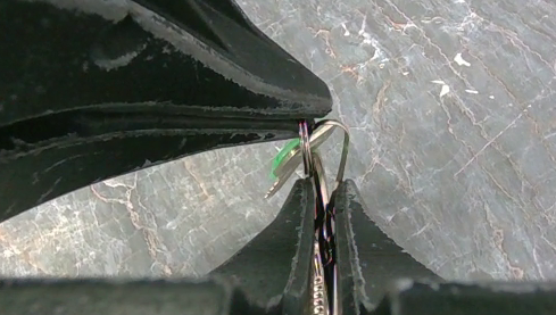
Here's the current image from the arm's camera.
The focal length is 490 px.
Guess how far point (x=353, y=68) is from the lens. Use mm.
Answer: ~304mm
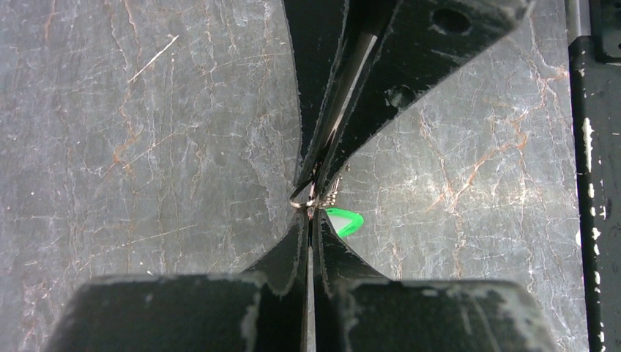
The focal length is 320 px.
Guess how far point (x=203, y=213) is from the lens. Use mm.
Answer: ~278mm
